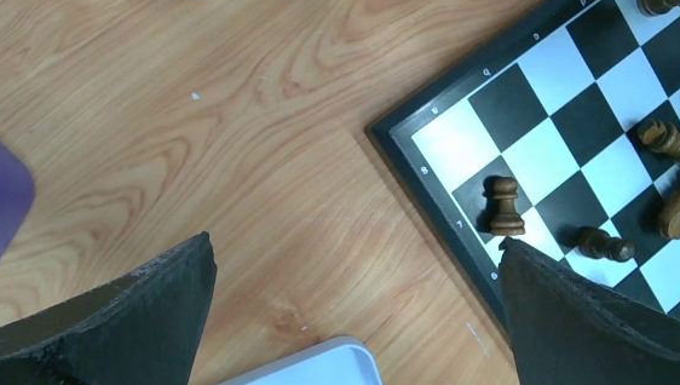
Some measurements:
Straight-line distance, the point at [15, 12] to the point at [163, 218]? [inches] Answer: 4.1
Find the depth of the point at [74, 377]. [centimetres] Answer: 7.6
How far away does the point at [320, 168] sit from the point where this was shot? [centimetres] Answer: 25.0
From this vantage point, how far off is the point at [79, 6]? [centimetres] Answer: 22.5
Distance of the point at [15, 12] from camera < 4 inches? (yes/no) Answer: no
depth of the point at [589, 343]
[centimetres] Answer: 9.2
